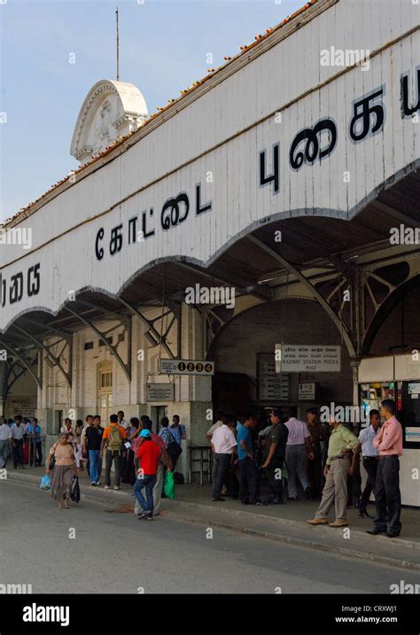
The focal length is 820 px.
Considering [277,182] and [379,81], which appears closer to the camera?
[379,81]

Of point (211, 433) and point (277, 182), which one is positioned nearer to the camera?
point (277, 182)

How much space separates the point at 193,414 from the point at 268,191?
9.04 metres

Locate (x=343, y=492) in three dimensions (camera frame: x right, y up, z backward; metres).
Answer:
(2.01, -2.65, -12.33)

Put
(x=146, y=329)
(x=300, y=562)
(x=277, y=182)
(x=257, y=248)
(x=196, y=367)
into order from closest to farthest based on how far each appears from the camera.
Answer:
(x=300, y=562), (x=277, y=182), (x=257, y=248), (x=196, y=367), (x=146, y=329)

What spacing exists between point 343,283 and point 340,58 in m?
5.48

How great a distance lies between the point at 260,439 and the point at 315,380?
572cm

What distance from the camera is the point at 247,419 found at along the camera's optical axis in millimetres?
16297

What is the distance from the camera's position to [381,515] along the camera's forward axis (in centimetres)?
1161

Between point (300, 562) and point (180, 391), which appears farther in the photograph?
point (180, 391)

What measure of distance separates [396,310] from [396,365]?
6.36 metres

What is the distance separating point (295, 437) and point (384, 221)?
5273 millimetres

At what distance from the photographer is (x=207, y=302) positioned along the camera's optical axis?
19156 mm

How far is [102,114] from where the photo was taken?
32.7 metres

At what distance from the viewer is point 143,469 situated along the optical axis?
14.2 meters

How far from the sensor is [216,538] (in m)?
12.2

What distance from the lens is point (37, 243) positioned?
2486cm

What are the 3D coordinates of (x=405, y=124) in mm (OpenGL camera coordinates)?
(2382, 2355, -9961)

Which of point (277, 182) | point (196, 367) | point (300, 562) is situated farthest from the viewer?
point (196, 367)

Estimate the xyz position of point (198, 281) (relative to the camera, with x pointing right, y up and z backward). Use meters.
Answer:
(-0.25, 0.81, -18.30)

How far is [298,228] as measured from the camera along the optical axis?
44.4 ft

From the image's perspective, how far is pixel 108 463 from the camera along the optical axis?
19.1m

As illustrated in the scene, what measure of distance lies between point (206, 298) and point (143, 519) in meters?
6.30
